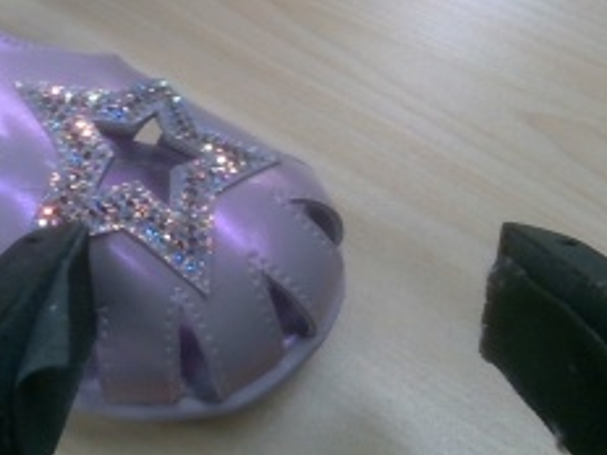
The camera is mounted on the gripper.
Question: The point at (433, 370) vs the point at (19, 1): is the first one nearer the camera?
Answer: yes

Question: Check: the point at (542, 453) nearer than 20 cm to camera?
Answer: yes

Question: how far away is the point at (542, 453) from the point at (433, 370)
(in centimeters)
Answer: 2.9 cm

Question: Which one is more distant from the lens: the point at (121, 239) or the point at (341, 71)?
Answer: the point at (341, 71)

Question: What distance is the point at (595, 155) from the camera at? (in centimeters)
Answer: 18.5 cm

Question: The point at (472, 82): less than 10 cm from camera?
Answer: no

